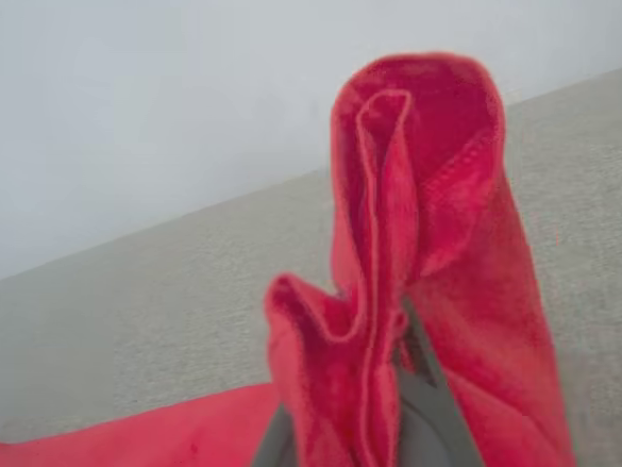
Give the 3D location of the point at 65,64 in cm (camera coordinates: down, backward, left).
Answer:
(-16.4, -57.1, 23.9)

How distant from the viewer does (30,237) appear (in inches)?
27.16

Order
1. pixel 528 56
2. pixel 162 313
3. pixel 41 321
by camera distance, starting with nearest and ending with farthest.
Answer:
pixel 162 313 → pixel 41 321 → pixel 528 56

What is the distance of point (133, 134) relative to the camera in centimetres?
59.7

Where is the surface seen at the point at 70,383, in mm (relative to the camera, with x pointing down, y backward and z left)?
(87, -314, 138)

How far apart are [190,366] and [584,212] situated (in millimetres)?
211

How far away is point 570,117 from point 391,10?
22.6cm

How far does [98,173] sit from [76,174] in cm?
2.6

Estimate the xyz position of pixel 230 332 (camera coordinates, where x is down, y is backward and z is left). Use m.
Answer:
(0.054, -0.288, 0.043)

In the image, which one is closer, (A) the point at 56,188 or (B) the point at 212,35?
(B) the point at 212,35

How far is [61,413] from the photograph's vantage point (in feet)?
0.955

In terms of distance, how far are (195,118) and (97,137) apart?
113mm

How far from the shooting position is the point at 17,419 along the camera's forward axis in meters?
0.306

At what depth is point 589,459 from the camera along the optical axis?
0.468 ft

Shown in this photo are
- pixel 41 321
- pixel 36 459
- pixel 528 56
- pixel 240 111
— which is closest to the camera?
pixel 36 459

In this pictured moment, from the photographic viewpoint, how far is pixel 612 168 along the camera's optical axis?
0.255 meters

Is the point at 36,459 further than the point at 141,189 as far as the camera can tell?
No

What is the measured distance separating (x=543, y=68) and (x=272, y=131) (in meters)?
0.275

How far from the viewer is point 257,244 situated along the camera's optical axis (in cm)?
37.4

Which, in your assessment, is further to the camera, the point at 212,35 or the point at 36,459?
the point at 212,35

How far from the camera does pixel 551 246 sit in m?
0.223

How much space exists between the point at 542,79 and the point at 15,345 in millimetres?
496

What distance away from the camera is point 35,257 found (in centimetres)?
70.7
